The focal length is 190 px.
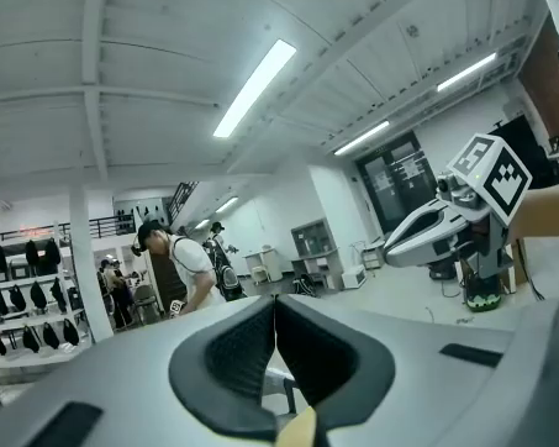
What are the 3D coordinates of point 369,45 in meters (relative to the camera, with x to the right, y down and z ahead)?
(1.025, -1.914, 1.416)

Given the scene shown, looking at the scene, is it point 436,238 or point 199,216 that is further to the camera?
point 199,216

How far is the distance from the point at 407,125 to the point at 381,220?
2600 mm

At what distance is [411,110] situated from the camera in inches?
117.72

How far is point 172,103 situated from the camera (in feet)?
4.938

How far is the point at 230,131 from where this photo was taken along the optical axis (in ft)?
5.768

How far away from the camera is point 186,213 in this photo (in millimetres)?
4677

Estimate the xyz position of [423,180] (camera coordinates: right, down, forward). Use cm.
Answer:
(369.7, -101.6, 405.7)

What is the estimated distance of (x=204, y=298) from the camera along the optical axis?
1120 millimetres

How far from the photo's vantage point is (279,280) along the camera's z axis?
13.508 ft

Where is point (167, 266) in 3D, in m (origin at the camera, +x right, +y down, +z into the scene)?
(-2.546, 1.015, 3.825)

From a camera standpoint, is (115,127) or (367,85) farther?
(367,85)

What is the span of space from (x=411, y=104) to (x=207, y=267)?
175.61 inches

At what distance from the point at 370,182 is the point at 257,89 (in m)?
4.607

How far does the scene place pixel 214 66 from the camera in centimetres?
128.1

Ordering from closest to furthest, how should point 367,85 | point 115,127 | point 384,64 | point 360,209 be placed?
1. point 115,127
2. point 384,64
3. point 367,85
4. point 360,209

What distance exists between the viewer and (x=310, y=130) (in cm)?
303.9

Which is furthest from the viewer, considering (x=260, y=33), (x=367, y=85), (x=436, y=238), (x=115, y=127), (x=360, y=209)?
(x=360, y=209)

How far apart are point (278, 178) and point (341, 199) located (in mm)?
1445

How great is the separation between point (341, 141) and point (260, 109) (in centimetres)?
208.1

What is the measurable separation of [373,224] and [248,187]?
343.0cm

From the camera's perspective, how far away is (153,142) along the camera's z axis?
6.431 ft

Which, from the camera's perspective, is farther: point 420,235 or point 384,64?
point 384,64
